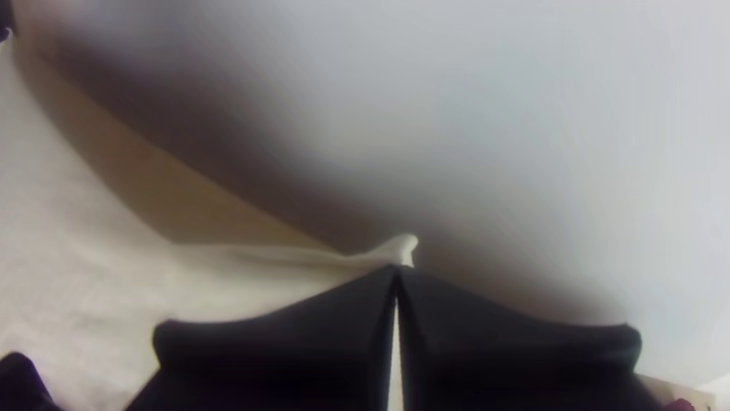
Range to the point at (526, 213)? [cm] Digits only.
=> 29.0
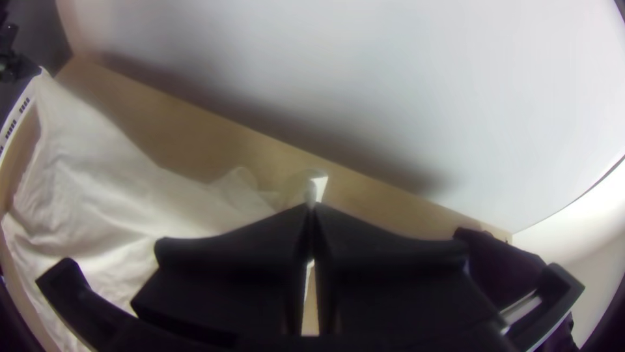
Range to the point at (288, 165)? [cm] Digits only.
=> 26.9
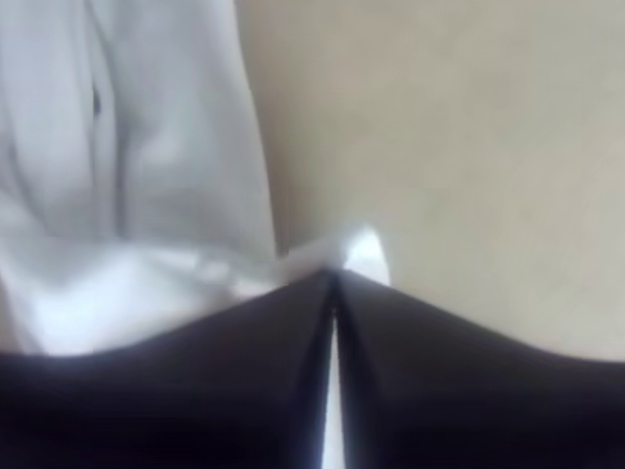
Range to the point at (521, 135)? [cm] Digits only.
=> 15.1
